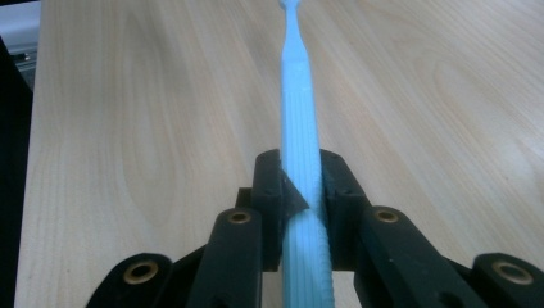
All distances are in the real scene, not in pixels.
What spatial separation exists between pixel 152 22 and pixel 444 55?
215 mm

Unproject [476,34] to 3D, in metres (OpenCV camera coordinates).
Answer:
(0.152, -0.089, 0.204)

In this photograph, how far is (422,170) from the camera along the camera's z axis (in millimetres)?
148

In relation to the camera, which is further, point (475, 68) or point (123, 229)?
point (475, 68)

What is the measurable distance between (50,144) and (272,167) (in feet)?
0.475

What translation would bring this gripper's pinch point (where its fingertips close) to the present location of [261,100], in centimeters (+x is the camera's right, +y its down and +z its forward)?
(-1.5, -3.9, 6.0)

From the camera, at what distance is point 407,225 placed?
6.4 cm

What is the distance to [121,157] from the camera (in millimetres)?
153

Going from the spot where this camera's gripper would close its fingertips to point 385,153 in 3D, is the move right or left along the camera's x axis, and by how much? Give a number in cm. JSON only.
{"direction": "right", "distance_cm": 5.4}

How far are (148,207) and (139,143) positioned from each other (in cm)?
4.0

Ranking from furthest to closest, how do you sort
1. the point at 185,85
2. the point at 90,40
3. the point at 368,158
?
1. the point at 90,40
2. the point at 185,85
3. the point at 368,158

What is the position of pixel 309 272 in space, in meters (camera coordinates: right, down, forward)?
(0.009, 0.029, 0.069)

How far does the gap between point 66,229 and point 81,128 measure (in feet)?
0.196

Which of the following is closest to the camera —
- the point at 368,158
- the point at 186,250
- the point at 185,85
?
the point at 186,250

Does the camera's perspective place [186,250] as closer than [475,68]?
Yes

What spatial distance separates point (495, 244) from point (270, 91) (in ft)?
0.462

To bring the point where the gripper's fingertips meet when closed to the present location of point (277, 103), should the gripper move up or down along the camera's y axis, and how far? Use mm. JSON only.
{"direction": "up", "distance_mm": 37}

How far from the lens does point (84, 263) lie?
125 mm

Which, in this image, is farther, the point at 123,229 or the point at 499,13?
the point at 499,13

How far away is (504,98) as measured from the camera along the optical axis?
0.173m

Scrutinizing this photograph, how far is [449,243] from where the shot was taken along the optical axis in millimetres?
128

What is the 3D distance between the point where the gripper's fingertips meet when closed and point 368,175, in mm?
54

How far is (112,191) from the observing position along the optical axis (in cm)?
14.3

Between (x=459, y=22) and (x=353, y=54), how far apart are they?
0.310ft

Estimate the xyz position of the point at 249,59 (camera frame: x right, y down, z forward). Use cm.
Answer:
(-1.5, -6.4, 19.1)

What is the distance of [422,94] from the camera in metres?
0.175

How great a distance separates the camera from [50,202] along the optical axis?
140 millimetres
